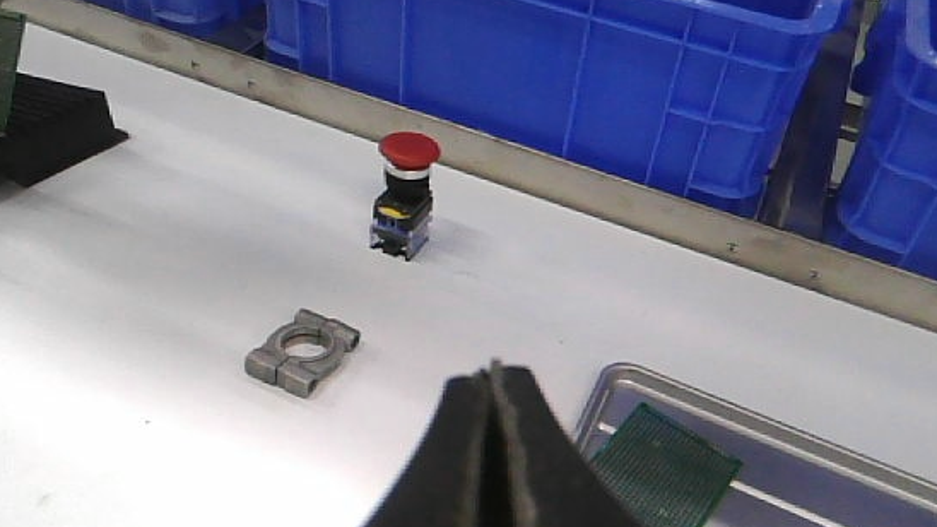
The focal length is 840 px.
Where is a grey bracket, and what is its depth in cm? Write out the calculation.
Position in the image: (269, 361)
Opposite edges: (270, 383), (333, 320)
Size in pixels = √((333 − 270)² + (383 − 320)²) = 89 px
True size ≈ 5.0 cm
Distance = focal length × true size ÷ size in pixels = 840 × 5.0 ÷ 89 = 47.2 cm
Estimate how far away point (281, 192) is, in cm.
59.6
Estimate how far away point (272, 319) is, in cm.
48.3
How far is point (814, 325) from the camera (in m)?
0.551
